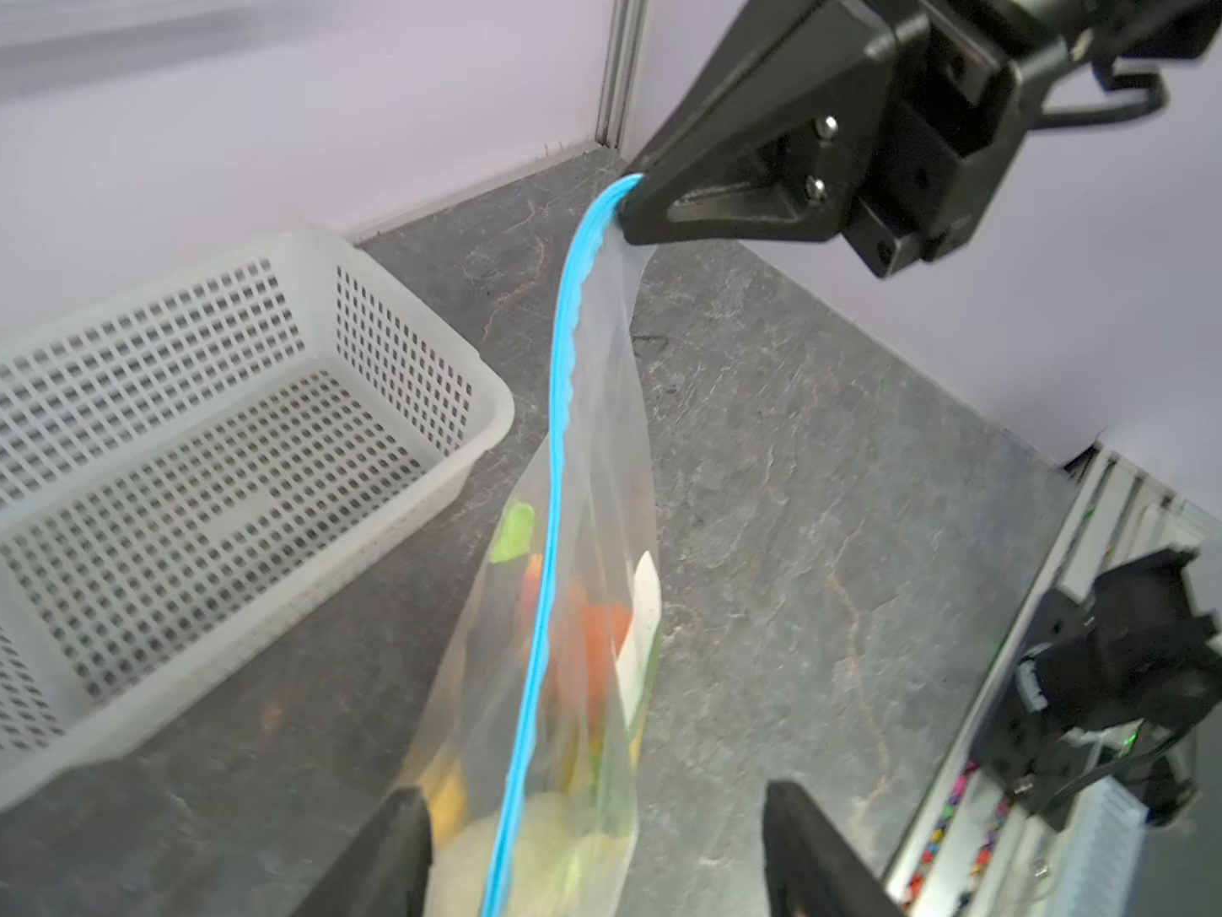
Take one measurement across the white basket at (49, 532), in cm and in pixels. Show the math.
Physical size ≈ 24.7 cm
Edges: (61, 319), (222, 677)
Size in the image = sqrt((222 - 61)^2 + (677 - 319)^2) = 393 px
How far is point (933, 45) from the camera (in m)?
0.15
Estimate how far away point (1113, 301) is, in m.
0.55
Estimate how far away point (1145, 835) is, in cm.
41.3
